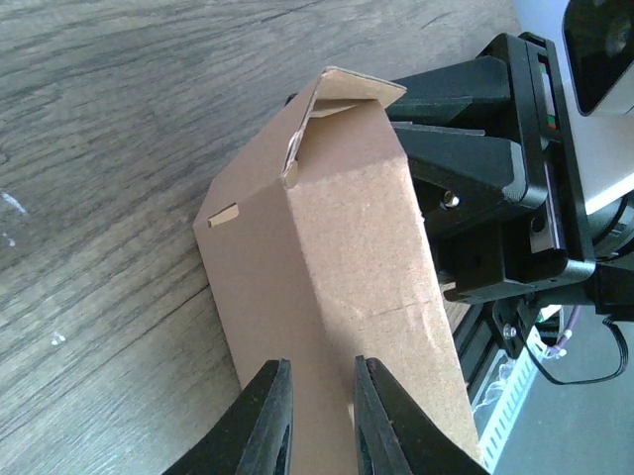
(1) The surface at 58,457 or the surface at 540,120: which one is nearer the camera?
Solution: the surface at 540,120
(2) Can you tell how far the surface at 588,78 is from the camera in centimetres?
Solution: 11.1 centimetres
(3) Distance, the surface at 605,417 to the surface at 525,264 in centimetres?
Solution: 58.0 centimetres
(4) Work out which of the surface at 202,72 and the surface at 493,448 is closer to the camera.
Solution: the surface at 202,72
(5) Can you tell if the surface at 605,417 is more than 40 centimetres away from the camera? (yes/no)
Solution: yes
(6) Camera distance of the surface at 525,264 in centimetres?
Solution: 14.0 centimetres
